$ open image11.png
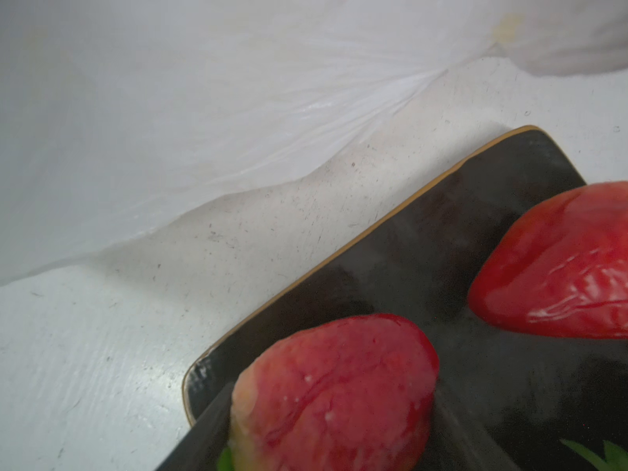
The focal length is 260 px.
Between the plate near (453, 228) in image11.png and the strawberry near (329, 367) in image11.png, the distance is 3.7 inches.
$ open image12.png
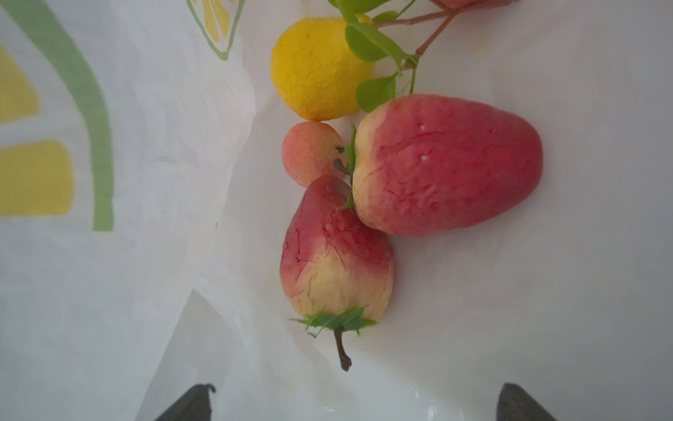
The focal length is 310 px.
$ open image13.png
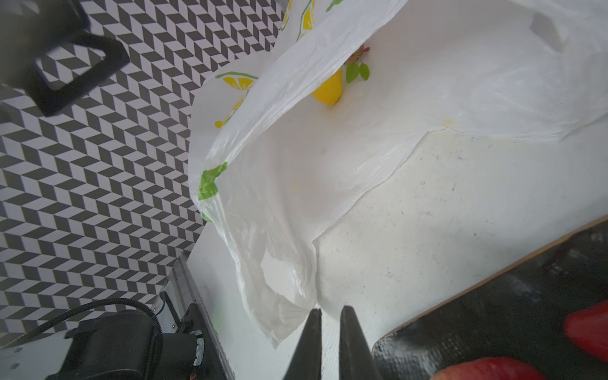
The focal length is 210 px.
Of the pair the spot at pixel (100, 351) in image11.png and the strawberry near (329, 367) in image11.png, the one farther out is the spot at pixel (100, 351) in image11.png.
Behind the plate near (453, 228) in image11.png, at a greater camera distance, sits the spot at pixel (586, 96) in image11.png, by 1.2 inches.
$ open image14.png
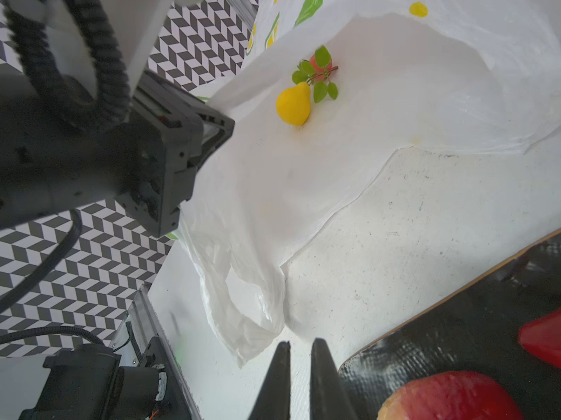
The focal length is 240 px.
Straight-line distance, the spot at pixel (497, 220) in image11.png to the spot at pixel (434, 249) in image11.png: 1.4 inches.
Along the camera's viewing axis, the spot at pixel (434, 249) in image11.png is 5.2 inches out.
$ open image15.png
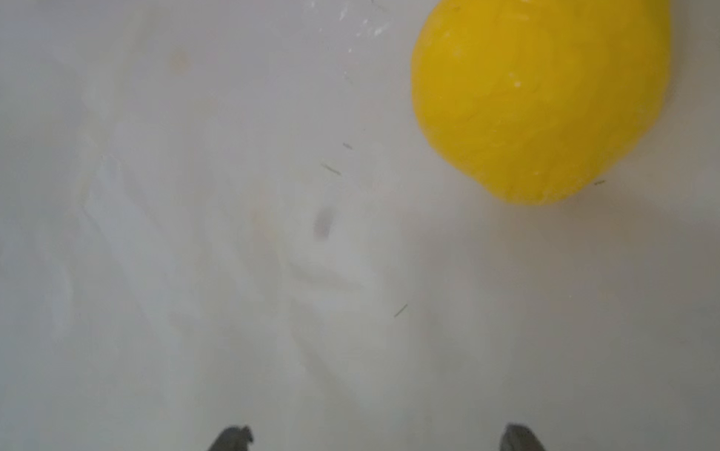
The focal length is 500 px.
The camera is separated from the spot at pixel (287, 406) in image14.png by 2.4 inches.
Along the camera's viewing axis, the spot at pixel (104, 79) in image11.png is 5.7 inches out.
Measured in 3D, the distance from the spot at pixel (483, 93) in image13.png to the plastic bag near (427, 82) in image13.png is 2.5 inches.
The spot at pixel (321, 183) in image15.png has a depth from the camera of 7.3 inches.
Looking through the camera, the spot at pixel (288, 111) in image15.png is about 7.9 inches away.
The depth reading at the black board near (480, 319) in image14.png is 5.7 inches.
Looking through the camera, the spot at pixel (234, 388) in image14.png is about 10.2 inches away.
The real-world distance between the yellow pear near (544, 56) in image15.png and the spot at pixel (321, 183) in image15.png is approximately 3.8 inches.
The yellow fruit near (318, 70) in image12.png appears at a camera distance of 6.5 inches.
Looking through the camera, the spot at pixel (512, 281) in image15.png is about 5.6 inches away.
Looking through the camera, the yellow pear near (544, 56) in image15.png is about 4.2 inches away.
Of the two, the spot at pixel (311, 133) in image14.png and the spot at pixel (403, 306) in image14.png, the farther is the spot at pixel (311, 133) in image14.png.
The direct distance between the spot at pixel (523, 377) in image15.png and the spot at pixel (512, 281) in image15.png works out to 0.9 inches.
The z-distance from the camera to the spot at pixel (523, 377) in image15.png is 5.4 inches.
